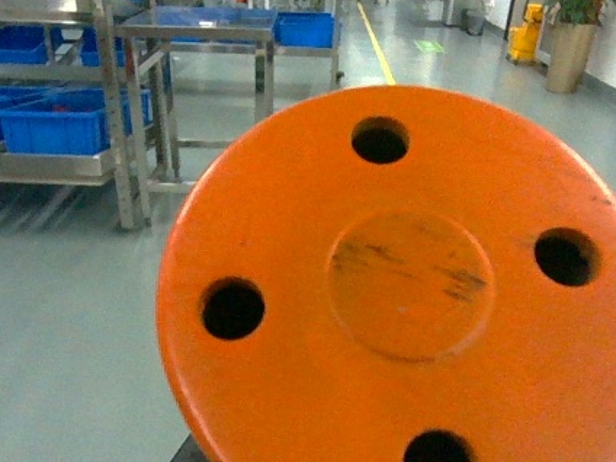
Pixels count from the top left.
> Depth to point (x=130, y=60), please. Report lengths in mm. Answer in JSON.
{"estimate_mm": 2120}
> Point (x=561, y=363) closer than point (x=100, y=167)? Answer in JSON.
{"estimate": true}
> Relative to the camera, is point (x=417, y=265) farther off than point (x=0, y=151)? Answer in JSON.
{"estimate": false}
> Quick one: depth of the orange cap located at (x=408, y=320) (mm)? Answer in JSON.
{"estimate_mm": 77}
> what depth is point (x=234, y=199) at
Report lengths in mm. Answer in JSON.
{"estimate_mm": 83}
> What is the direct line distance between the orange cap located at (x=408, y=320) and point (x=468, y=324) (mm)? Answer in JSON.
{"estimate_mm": 8}
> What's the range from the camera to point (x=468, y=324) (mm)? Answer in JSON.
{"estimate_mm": 77}
